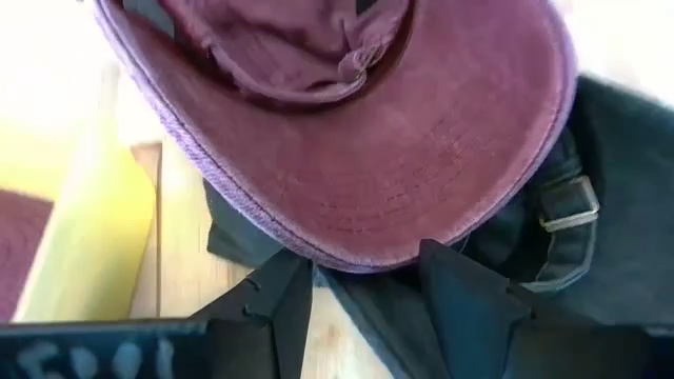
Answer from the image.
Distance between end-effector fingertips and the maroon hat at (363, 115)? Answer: about 6 cm
